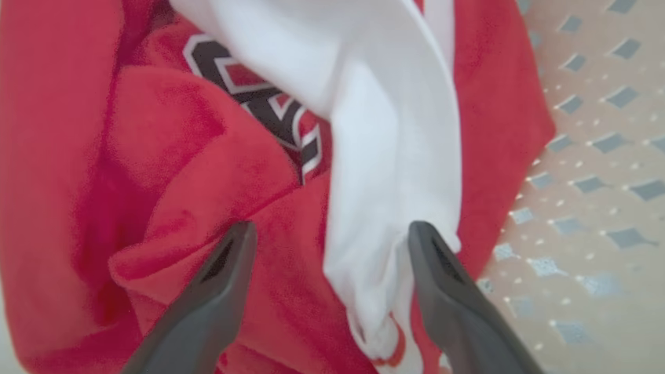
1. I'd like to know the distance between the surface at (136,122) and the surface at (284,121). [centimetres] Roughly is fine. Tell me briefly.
Best guess: 5 cm.
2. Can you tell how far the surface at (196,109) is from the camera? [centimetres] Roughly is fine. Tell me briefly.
12 cm from the camera.
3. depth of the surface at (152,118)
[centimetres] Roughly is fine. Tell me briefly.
Somewhere near 12 cm.
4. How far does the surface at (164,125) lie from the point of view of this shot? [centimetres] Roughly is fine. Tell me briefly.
Estimated at 12 cm.
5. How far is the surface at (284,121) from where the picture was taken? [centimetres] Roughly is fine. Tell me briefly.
The camera is 12 cm from the surface at (284,121).
